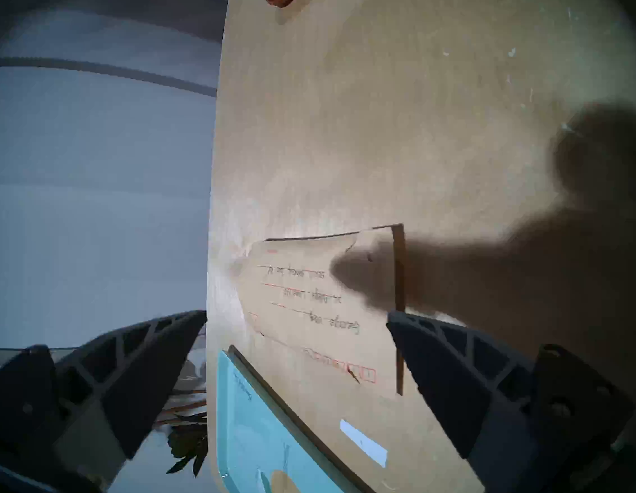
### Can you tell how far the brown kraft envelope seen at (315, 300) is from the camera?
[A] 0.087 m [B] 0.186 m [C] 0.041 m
B

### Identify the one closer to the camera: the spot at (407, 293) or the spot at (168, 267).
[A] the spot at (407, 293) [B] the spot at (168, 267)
A

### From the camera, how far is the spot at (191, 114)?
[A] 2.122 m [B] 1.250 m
B

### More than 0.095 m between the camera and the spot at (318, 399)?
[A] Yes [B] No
A

